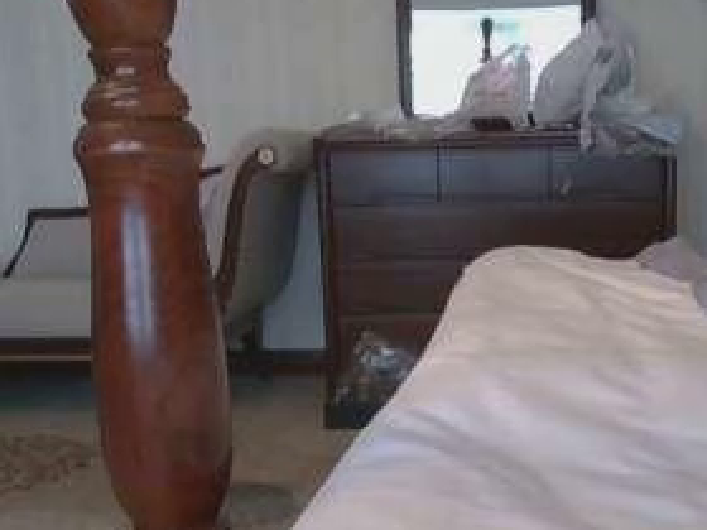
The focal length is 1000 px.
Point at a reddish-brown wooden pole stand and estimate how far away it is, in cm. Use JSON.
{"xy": [157, 326], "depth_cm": 70.3}
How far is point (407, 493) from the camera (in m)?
0.544
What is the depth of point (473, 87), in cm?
334.0
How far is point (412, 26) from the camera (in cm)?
355.1
